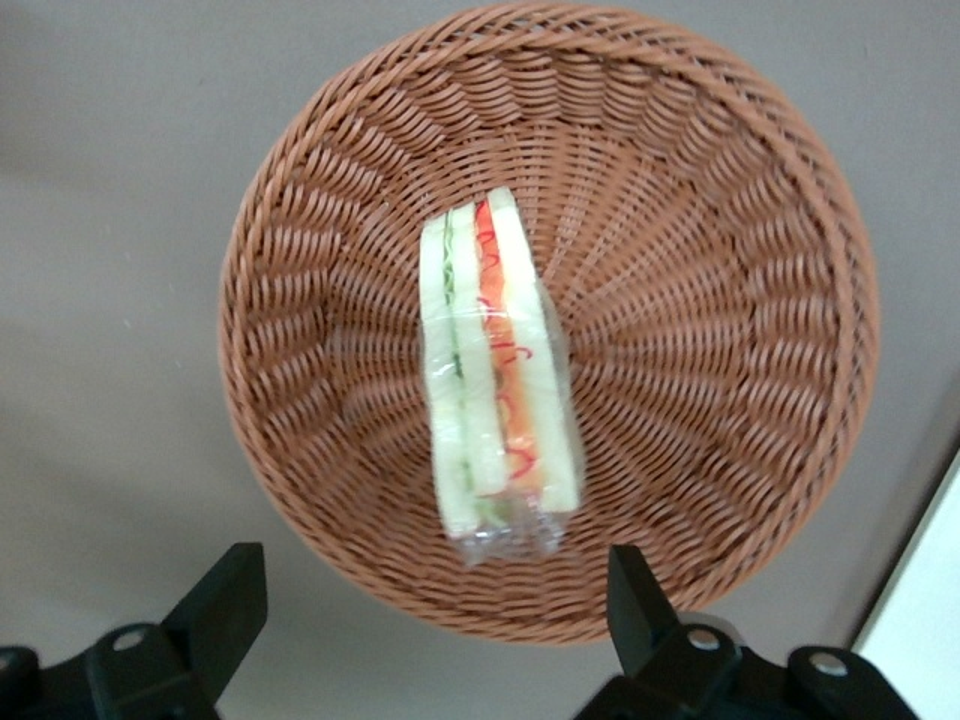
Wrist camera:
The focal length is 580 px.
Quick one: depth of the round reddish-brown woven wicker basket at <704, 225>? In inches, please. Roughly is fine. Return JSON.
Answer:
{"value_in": 11}
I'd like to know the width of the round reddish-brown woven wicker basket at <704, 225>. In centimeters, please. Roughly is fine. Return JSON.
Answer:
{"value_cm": 29}
